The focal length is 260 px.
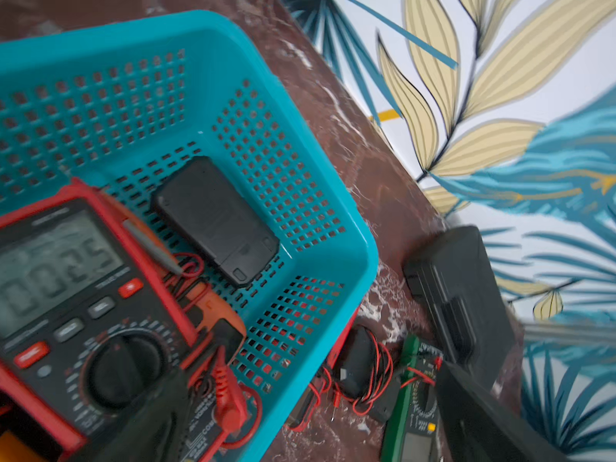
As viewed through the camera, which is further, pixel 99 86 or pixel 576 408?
pixel 576 408

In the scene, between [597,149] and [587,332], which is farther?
[587,332]

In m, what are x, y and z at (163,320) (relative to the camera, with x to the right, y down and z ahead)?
(-0.086, 0.050, 0.158)

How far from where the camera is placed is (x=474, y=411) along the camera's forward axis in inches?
2.89

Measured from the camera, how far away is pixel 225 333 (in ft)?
0.732

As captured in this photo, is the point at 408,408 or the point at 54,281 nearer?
the point at 54,281

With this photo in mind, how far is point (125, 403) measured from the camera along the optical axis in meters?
0.141

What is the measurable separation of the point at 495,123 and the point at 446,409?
1.528 ft

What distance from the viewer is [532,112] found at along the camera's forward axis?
1.239 ft

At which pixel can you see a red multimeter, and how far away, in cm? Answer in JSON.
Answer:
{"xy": [45, 299], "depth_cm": 13.7}

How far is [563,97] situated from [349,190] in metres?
0.315

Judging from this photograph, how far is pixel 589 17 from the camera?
290 mm

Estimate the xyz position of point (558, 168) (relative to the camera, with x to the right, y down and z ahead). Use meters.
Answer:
(0.412, -0.096, 0.414)

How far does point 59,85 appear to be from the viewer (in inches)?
6.50

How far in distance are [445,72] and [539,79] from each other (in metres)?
0.121

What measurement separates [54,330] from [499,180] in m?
0.607

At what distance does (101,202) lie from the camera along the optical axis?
15.9cm

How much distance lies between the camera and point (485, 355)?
0.424m
